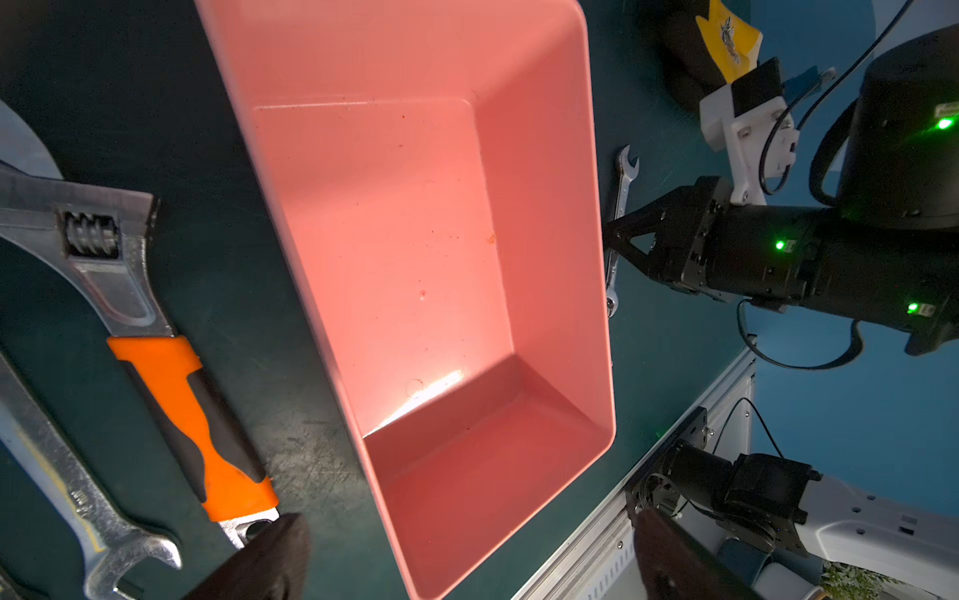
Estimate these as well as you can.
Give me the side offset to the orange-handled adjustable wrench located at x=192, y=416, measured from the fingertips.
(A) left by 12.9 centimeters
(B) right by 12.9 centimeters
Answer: A
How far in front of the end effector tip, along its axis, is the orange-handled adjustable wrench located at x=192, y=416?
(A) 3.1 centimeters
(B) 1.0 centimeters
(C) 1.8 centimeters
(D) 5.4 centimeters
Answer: D
